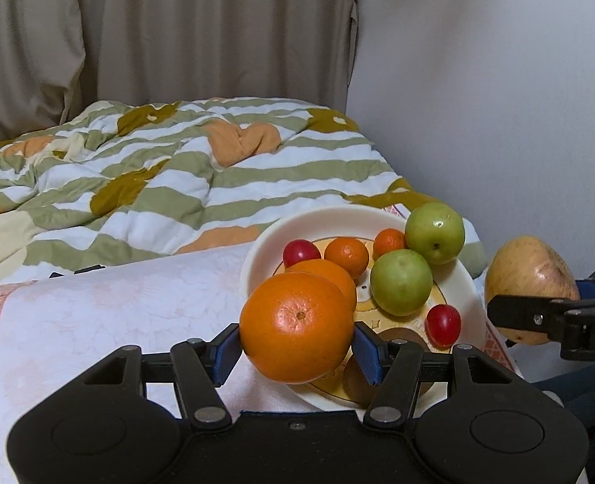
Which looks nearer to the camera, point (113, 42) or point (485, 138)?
point (485, 138)

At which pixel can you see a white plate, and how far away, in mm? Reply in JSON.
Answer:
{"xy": [261, 242], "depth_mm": 235}

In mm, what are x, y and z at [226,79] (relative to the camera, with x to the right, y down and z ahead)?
(-306, -710, 1130)

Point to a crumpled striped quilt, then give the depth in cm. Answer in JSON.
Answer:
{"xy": [179, 175], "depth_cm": 58.7}

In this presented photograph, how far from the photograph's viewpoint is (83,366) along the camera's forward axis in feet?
0.55

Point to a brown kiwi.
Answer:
(362, 378)

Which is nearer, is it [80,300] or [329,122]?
[80,300]

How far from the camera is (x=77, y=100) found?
86.7 centimetres

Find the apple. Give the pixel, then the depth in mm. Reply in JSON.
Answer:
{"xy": [531, 283], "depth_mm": 125}

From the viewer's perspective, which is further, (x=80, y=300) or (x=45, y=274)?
(x=45, y=274)

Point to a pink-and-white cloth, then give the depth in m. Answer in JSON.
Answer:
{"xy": [119, 311], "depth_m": 0.209}

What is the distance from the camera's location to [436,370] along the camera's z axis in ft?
0.30

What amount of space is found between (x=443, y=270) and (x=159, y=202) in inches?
19.04

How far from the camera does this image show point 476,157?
657 millimetres

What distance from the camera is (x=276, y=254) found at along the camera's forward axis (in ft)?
0.81

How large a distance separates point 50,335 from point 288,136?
0.78 metres

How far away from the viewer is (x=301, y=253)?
0.24m

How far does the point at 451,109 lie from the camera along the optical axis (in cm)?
69.6

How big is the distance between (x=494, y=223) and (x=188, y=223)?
716 millimetres

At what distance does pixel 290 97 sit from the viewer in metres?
1.30

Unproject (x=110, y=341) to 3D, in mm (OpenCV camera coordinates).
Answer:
(-146, 75, 188)

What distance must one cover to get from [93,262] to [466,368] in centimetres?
50.6
